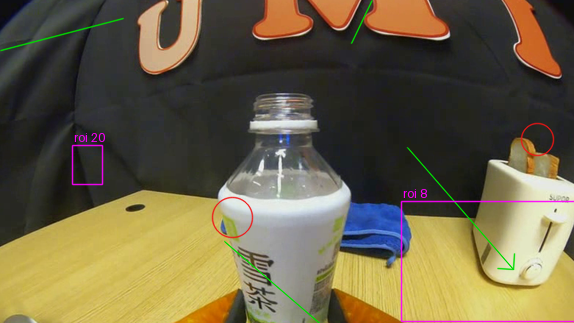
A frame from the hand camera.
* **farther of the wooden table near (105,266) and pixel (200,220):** Pixel (200,220)
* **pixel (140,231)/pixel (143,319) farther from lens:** Pixel (140,231)
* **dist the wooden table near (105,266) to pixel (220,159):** 33.1 centimeters
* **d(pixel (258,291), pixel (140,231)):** 38.2 centimeters
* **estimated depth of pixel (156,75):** 49.5 centimeters
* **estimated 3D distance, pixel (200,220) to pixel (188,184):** 16.6 centimeters
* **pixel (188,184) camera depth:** 54.3 centimeters
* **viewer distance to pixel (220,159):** 49.3 centimeters
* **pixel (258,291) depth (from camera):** 8.9 centimeters
